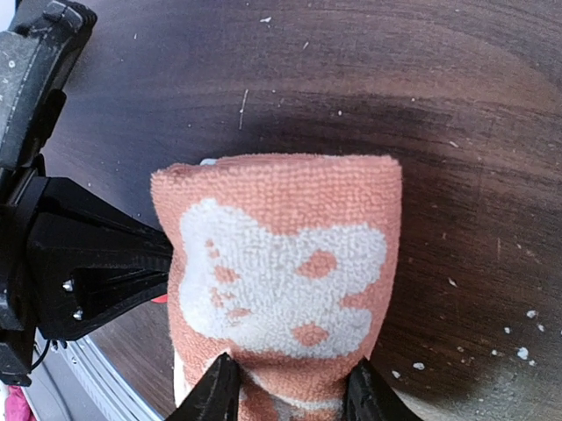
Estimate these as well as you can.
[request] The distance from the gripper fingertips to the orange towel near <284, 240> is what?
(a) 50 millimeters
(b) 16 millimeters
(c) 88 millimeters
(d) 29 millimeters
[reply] (a) 50 millimeters
